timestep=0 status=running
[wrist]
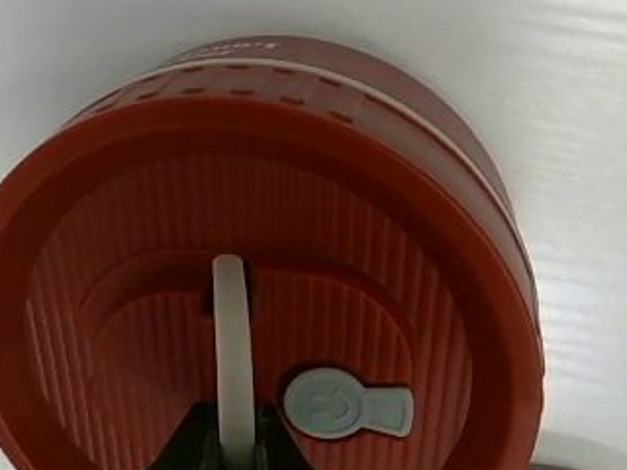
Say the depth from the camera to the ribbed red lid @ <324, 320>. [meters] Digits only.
0.135

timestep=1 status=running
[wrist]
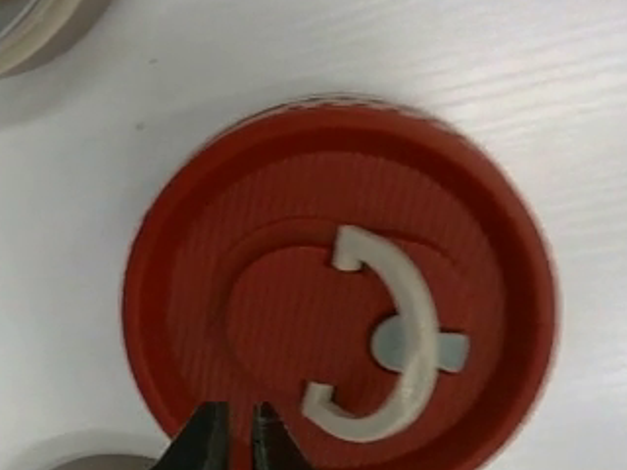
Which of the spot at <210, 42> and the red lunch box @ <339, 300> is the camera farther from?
spot at <210, 42>

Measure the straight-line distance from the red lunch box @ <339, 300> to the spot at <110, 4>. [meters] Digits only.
0.123

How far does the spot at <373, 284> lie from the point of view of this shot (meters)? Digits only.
0.200

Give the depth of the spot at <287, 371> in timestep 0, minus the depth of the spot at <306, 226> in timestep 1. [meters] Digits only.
-0.061

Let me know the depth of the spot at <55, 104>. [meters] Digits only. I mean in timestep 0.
0.189

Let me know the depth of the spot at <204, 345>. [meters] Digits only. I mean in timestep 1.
0.211

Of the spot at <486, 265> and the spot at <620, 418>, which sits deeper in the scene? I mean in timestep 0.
spot at <620, 418>

